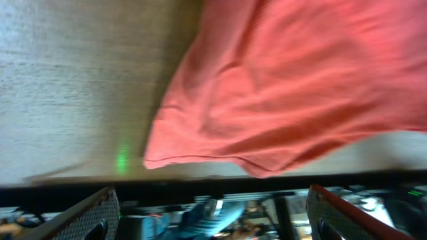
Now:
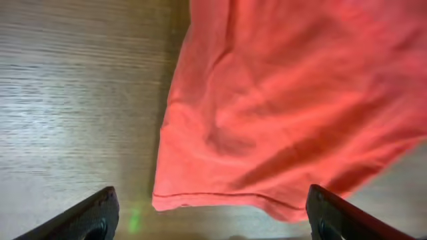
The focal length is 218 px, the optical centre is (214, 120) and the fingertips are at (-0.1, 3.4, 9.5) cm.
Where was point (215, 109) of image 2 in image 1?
[211, 106]
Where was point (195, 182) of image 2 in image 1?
[184, 150]
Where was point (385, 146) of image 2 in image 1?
[356, 134]
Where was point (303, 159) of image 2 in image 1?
[284, 142]
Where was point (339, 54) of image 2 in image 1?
[346, 71]
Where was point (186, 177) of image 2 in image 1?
[176, 147]
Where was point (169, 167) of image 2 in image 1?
[161, 144]
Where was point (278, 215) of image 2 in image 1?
[253, 172]
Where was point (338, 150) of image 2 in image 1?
[315, 138]
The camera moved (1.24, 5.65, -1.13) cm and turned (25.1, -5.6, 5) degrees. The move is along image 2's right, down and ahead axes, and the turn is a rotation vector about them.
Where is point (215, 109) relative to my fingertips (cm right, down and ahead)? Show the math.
Match in image 1: (211, 106)
Lens distortion: small
With the camera's turn undone = (211, 106) rotated by (-25.1, 5.6, -5) degrees = (236, 205)
Disparity in y = 205 - 109 = 96 px
Pixels from centre = 205 - 120 = 85 px
Depth = (focal length × move down - pixels from centre × move ahead) / disparity = (218 × 5.65 - 85 × (-1.13)) / 96 = (1231.7 - (-96.05)) / 96 = 1327.75 / 96 = 13.8 cm
Right of the camera = (x - centre x) × depth / focal length = (215 - 214) × 13.8 / 218 = 0.1 cm
Down from the camera = (y - centre y) × depth / focal length = (109 - 120) × 13.8 / 218 = -0.7 cm
Offset = (right, down, depth) - fingertips = (0.1, -0.7, 13.8) - (-0.1, 3.4, 9.5) = (0.2, -4.1, 4.3) cm
Would the fingertips close on that exact spot? no
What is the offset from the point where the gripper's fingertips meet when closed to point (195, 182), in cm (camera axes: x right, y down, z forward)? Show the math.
Match in image 1: (184, 150)
Lens distortion: small
With the camera's turn undone = (184, 150) rotated by (-25.1, 5.6, -5) degrees = (210, 263)
Disparity in y = 263 - 182 = 81 px
Pixels from centre = 263 - 120 = 143 px
Depth = (focal length × move down - pixels from centre × move ahead) / disparity = (218 × 5.65 - 143 × (-1.13)) / 81 = (1231.7 - (-161.59)) / 81 = 1393.29 / 81 = 17.2 cm
Right of the camera = (x - centre x) × depth / focal length = (195 - 214) × 17.2 / 218 = -1.5 cm
Down from the camera = (y - centre y) × depth / focal length = (182 - 120) × 17.2 / 218 = 4.9 cm
Offset = (right, down, depth) - fingertips = (-1.5, 4.9, 17.2) - (-0.1, 3.4, 9.5) = (-1.4, 1.5, 7.7) cm
Would the fingertips close on that exact spot? no
